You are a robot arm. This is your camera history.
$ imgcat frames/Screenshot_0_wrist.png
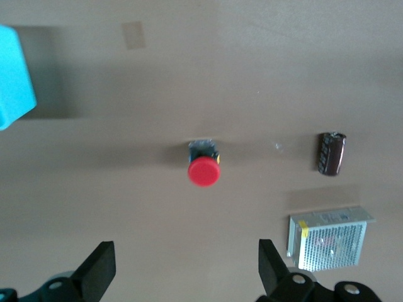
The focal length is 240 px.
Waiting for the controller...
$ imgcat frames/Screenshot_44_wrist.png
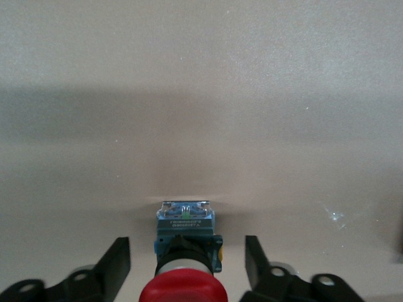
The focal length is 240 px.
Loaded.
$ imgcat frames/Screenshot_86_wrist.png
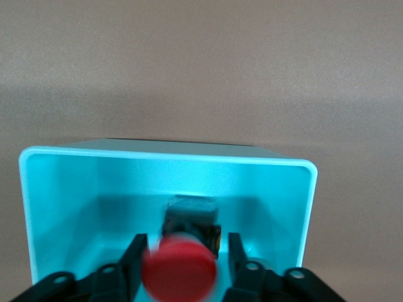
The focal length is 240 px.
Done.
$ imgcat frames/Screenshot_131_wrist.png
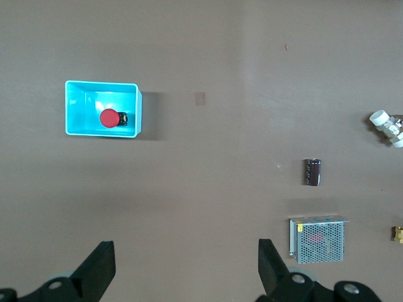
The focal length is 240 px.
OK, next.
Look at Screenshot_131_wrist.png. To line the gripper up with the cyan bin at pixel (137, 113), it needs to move 0.127 m left.
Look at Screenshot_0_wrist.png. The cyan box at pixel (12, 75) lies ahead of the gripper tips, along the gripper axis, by 0.118 m.
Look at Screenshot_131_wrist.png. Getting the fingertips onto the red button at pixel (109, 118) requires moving 0.177 m left, 0.104 m up and 0.328 m forward.
